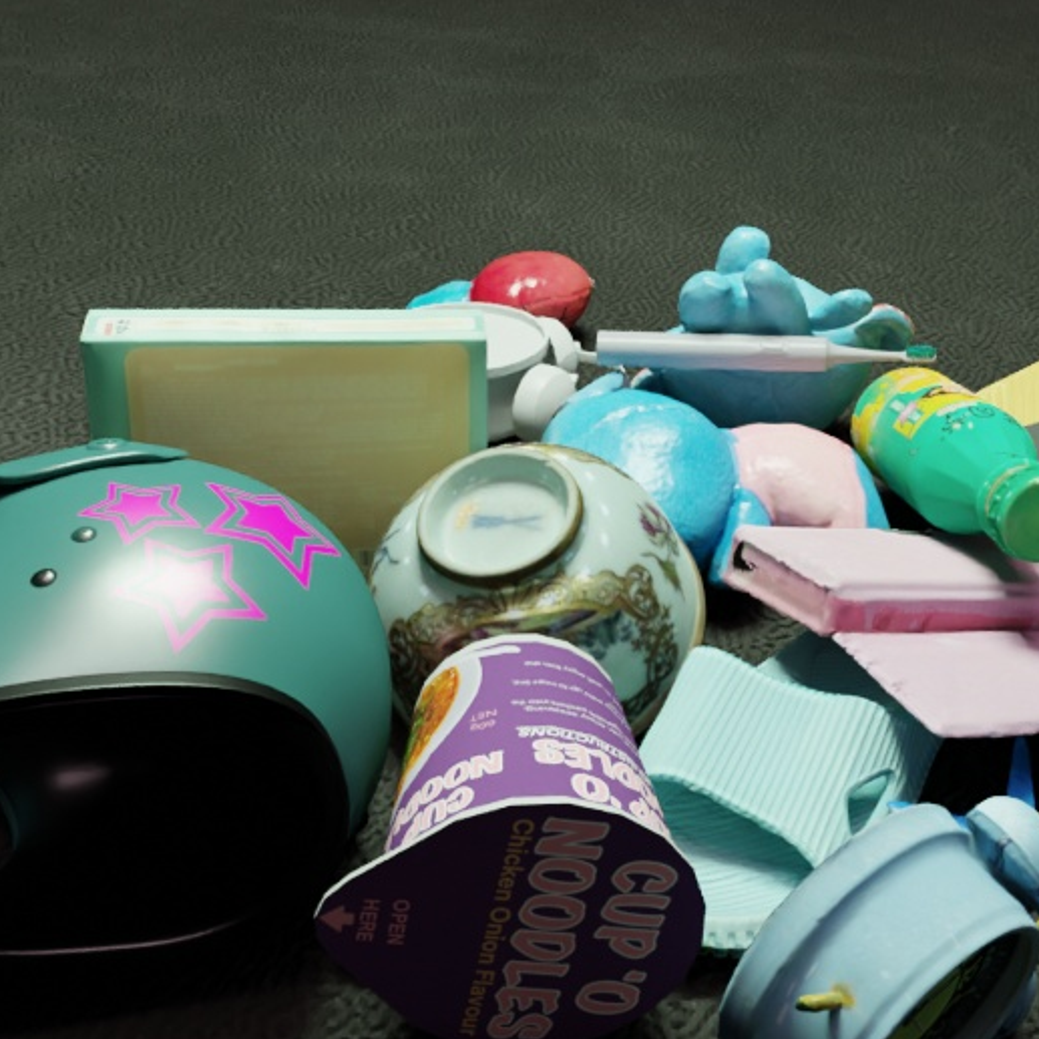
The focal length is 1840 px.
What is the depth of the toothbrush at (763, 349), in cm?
102.2
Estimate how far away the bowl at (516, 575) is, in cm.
83.3
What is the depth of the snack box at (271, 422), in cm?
93.2
